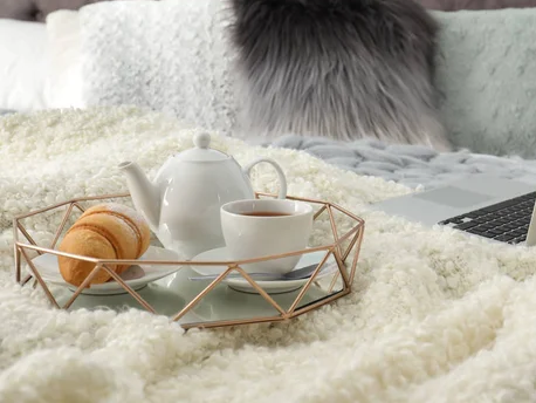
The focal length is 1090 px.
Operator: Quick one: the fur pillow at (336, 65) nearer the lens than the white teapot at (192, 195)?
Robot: no
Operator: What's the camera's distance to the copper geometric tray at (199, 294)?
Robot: approx. 3.3 ft
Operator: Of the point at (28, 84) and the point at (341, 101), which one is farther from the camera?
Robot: the point at (28, 84)
